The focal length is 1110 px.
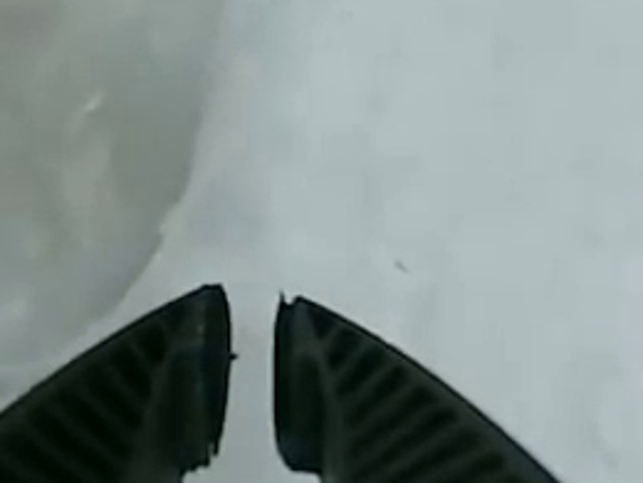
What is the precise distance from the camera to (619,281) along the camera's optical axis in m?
0.145

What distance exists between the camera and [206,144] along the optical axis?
0.138 meters

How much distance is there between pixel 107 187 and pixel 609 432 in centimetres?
7.5

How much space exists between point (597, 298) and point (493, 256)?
0.015m

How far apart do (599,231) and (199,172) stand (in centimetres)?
5.1

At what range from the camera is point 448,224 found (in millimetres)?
142

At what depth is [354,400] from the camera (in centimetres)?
11.4

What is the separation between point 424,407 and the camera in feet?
0.370

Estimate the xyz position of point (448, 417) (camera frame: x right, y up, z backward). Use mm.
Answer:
(12, -17, -111)

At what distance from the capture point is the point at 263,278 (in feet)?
0.478

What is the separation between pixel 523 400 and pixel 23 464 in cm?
7.4

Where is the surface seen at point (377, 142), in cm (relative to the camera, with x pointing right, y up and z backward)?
(0.7, 1.2, -13.7)

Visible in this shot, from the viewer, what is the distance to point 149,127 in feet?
0.449

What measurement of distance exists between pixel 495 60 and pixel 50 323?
0.068m

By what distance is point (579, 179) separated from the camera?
0.455ft

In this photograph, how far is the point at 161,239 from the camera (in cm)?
14.4

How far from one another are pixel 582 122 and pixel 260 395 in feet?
0.188

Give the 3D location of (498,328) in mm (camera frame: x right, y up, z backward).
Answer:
(23, -11, -148)
